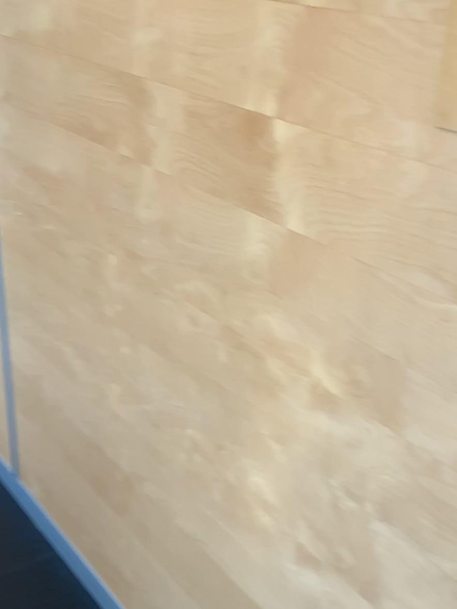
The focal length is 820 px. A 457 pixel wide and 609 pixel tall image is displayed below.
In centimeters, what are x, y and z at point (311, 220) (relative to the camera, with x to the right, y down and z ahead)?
(11, -11, 109)

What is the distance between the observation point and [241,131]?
3.87 feet

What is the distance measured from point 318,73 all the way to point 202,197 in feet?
1.14

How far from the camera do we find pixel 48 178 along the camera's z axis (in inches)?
71.4

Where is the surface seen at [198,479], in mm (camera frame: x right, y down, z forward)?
(-55, 327, 1535)

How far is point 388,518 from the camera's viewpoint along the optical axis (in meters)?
1.09

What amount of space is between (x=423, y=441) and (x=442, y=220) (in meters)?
0.28

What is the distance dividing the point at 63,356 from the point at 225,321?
75 centimetres

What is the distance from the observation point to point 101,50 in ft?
4.92

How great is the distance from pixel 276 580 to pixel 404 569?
35 centimetres

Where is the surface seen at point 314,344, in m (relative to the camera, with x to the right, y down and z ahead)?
(0.12, 0.06, 1.14)

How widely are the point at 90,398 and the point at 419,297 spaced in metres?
1.10

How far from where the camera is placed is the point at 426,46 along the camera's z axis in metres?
0.87

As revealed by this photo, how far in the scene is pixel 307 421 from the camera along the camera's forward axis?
3.92 feet

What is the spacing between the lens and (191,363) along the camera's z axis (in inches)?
57.6

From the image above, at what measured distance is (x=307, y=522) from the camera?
4.13 ft

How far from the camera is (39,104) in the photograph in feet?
5.80
